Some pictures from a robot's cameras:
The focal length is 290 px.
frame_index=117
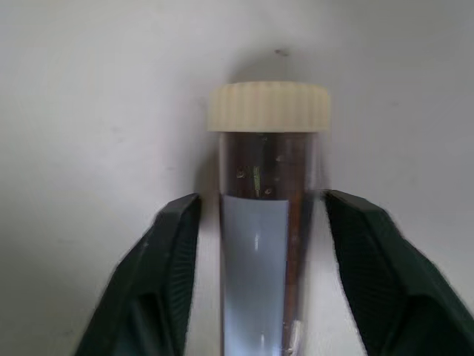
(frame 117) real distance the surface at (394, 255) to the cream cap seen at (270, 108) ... 44 millimeters
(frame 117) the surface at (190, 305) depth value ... 85 millimeters
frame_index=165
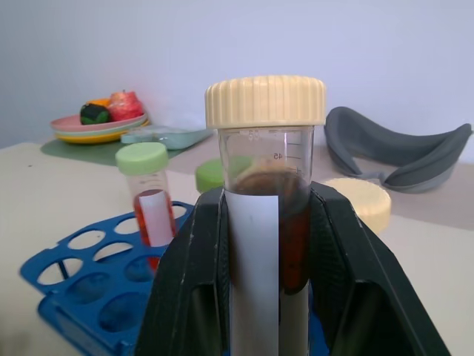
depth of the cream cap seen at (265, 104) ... 68 millimeters
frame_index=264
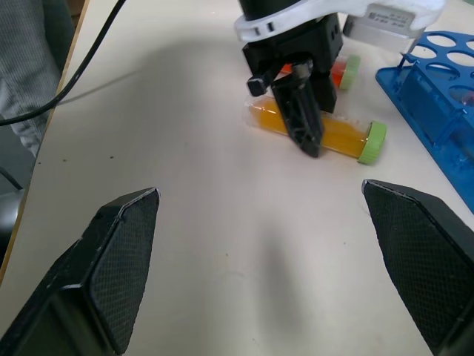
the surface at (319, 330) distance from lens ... 158 millimeters
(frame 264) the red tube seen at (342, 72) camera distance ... 280 millimeters
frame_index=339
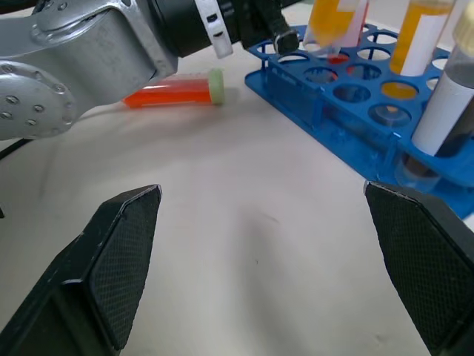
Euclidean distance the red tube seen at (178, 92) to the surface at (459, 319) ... 268 millimeters
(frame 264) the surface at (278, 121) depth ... 245 millimeters
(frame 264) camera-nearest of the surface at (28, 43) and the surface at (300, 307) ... the surface at (300, 307)
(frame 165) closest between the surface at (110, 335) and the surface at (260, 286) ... the surface at (260, 286)
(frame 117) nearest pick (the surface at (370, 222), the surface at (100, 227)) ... the surface at (370, 222)
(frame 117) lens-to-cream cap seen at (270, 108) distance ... 73 millimeters
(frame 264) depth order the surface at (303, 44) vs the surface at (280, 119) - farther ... the surface at (280, 119)
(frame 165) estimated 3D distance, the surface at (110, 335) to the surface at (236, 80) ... 149 millimeters
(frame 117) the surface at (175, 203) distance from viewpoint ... 90 millimeters
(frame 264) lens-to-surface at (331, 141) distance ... 232 millimeters
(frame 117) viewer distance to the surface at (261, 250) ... 81 millimeters
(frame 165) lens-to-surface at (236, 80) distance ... 71 millimeters
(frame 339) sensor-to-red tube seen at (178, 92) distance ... 283 millimeters
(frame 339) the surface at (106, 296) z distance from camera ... 61 millimeters
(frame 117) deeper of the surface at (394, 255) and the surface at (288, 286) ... the surface at (288, 286)
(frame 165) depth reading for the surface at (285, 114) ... 69 millimeters
